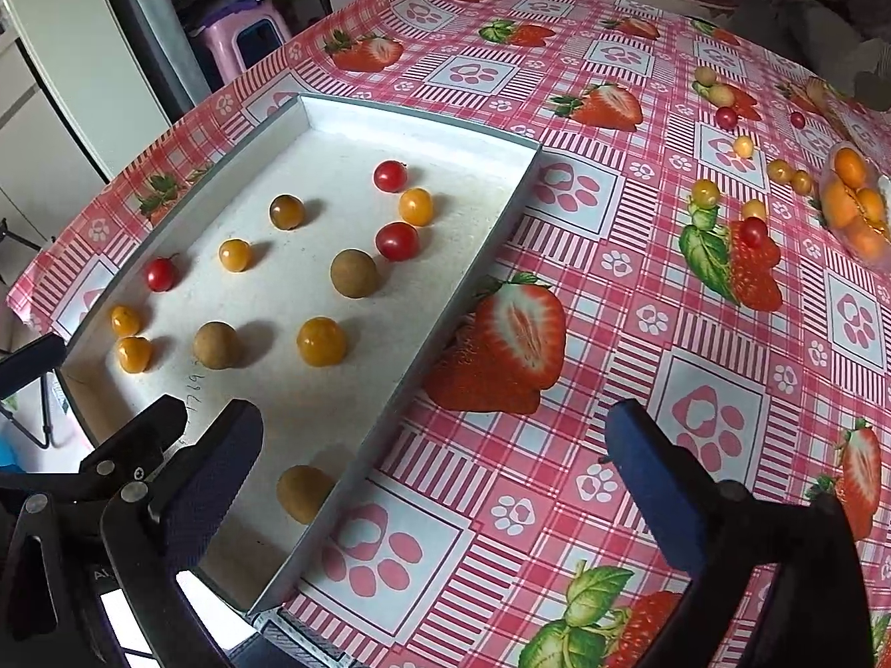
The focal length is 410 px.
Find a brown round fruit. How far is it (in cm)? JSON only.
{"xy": [355, 278], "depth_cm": 20.4}
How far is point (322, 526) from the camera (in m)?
0.143
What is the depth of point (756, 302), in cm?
19.6
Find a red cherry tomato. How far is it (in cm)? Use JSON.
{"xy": [399, 239], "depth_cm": 22.0}
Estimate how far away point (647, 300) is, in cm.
20.7
